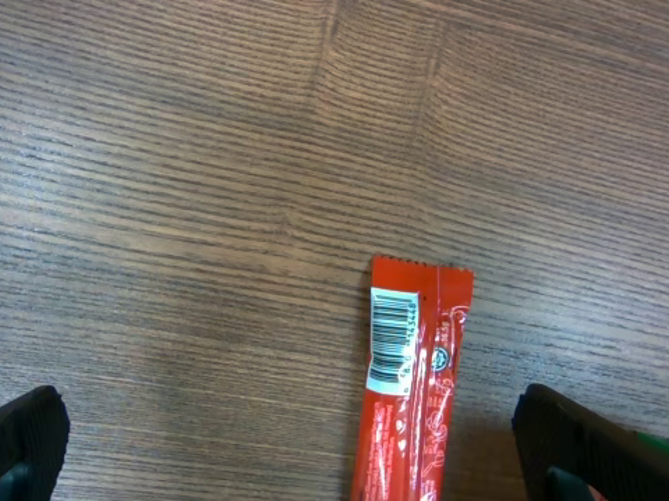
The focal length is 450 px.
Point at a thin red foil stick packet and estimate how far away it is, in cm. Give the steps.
Pixel: (421, 292)
Opposite edges: (367, 378), (453, 386)
Size in pixels = sqrt((453 - 367)^2 + (386 - 378)^2) = 86 px
Actual size ≈ 2.9 cm
Distance = focal length * actual size / size in pixels = 450 * 2.9 / 86 = 15.2 cm
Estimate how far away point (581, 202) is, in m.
0.16
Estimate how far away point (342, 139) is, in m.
0.14
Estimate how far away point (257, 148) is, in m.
0.14
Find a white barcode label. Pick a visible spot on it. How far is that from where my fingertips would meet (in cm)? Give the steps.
Where the fingertips would meet: at (289, 411), depth ≈ 9.5 cm
White barcode label: at (393, 305), depth ≈ 14.4 cm
Forward = object depth - fingertip depth = 14.4 - 9.5 = 4.9 cm
Right of the fingertips ≈ 3.3 cm
Down from the fingertips ≈ -1.6 cm
Total distance = sqrt(forward^2 + right^2 + down^2) = sqrt(4.9^2 + 3.3^2 + (-1.6)^2) = 6.1 cm
